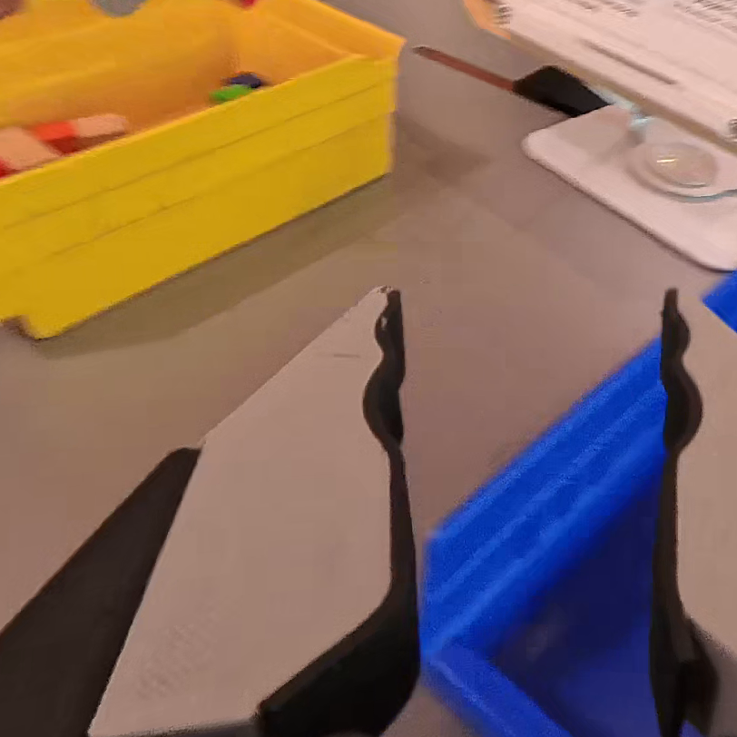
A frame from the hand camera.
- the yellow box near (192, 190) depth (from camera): 46.3 centimeters.
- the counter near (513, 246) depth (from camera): 50.1 centimeters.
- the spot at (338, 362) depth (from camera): 11.3 centimeters.
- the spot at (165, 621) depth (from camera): 7.7 centimeters.
